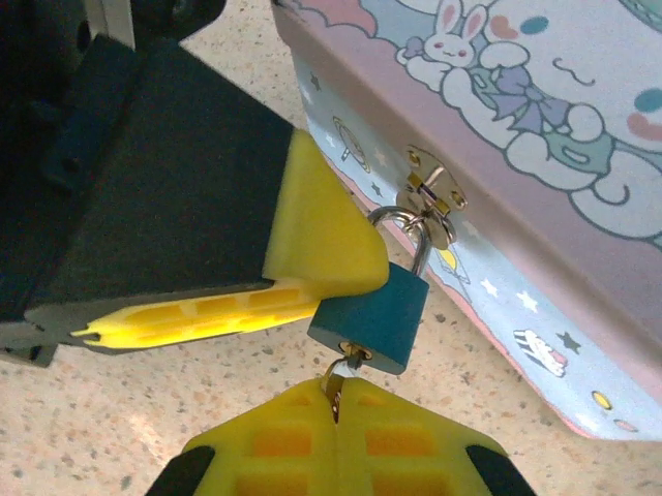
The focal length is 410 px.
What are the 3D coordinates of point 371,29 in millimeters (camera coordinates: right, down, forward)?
(11, -62, 112)

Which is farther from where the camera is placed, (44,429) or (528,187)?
(44,429)

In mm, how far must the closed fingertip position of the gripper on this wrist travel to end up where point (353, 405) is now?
16

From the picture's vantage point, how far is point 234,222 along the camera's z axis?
0.07m

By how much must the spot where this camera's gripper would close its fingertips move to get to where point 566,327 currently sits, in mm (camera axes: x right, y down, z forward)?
(55, -17, 3)

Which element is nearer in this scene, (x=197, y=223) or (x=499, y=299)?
(x=197, y=223)

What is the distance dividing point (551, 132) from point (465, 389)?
9.6 centimetres

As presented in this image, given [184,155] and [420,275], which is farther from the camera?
[420,275]

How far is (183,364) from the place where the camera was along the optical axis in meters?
0.17

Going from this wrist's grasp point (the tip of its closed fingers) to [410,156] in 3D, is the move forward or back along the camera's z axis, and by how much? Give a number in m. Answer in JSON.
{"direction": "forward", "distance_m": 0.020}

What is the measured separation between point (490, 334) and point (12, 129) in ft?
0.47

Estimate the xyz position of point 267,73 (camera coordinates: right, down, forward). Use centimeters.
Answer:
(-3.6, -9.8, 22.2)

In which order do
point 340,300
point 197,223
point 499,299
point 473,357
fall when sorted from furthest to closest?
point 473,357 → point 499,299 → point 340,300 → point 197,223

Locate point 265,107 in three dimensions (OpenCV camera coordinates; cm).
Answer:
(-1.4, -2.9, 8.2)

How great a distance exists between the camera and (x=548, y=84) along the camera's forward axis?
9.9 centimetres

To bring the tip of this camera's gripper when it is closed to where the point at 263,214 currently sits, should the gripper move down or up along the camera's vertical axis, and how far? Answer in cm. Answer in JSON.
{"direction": "up", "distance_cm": 4.2}

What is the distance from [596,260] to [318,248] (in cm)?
5.6

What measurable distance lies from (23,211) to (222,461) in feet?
0.17

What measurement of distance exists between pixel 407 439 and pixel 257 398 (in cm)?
10.0

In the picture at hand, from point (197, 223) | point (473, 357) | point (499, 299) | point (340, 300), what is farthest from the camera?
point (473, 357)

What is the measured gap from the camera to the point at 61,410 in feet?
0.56

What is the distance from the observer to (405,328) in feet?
0.32

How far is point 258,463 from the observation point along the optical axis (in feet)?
0.20

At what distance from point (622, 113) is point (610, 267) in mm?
40

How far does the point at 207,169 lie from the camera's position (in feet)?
0.24

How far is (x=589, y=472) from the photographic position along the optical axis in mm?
134

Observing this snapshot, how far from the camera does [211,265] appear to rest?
0.07m
